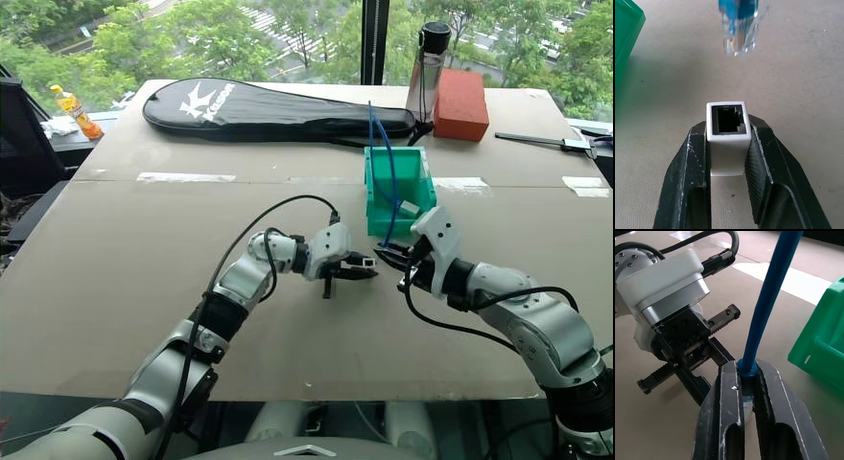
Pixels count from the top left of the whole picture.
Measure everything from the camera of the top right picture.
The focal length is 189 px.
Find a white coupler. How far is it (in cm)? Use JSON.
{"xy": [727, 135], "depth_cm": 7.6}
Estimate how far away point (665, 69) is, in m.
0.156
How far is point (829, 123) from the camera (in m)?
0.114
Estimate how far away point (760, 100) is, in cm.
12.9
